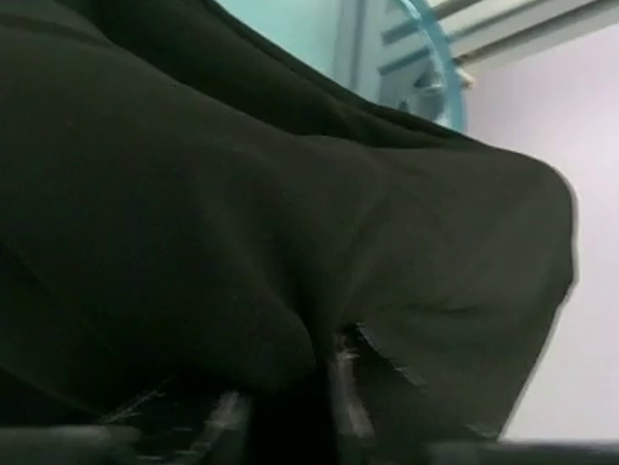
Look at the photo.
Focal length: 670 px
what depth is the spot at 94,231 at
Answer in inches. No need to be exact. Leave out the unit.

4

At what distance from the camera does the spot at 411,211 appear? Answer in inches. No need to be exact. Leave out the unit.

6

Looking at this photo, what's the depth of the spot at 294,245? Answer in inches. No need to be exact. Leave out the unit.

5

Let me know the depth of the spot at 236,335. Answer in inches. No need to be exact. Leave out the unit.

4

